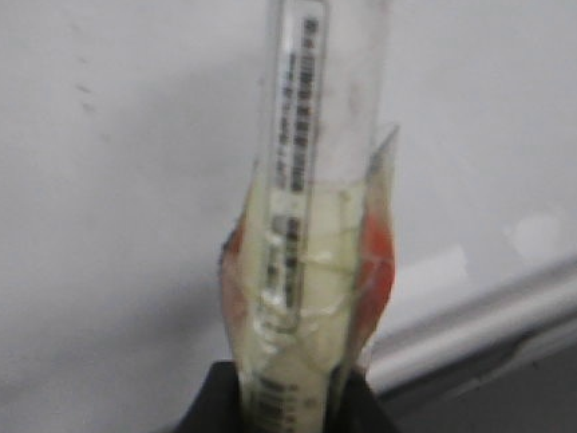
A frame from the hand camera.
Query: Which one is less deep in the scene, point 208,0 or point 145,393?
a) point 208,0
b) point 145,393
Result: a)
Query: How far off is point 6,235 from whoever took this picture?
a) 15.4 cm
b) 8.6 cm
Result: a)
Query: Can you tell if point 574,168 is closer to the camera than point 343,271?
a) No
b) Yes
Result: a)
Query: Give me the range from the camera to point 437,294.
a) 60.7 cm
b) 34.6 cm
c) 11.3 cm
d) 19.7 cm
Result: d)
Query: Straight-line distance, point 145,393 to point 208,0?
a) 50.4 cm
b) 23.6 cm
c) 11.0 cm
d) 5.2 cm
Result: c)
